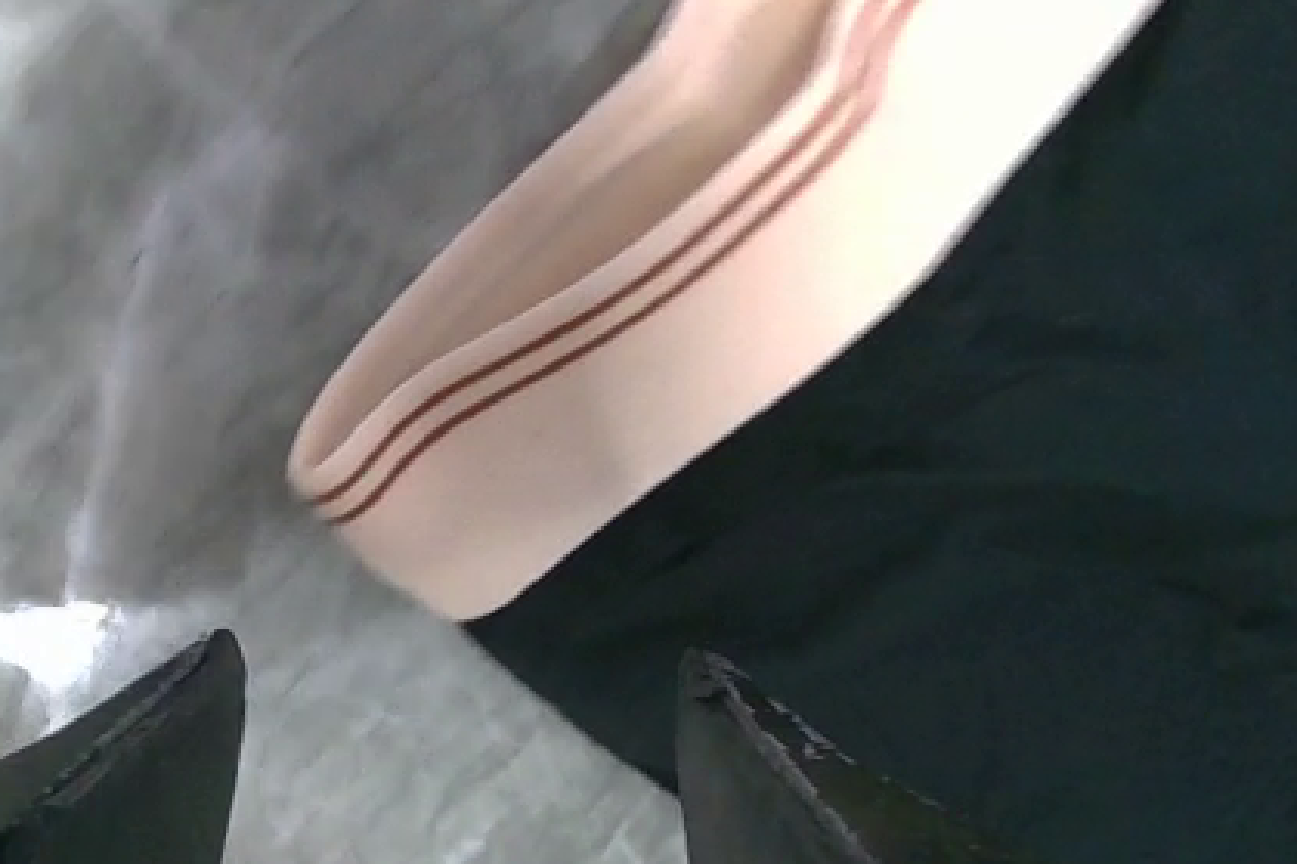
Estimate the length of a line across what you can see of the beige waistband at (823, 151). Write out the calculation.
True size ~ 4.7 cm
Edges: (670, 18), (943, 255)
Size in the image = sqrt((943 - 670)**2 + (255 - 18)**2) = 362 px
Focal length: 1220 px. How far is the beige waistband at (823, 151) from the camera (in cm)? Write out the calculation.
Depth = focal length * true size / size in the image = 1220 * 4.7 / 362 = 15.8 cm
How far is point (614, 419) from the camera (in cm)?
15.8
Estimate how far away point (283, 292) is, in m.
0.149
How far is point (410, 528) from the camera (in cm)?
16.1
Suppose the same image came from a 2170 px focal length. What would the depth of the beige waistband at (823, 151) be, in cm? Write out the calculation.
Depth = focal length * true size / size in the image = 2170 * 4.7 / 362 = 28.2 cm
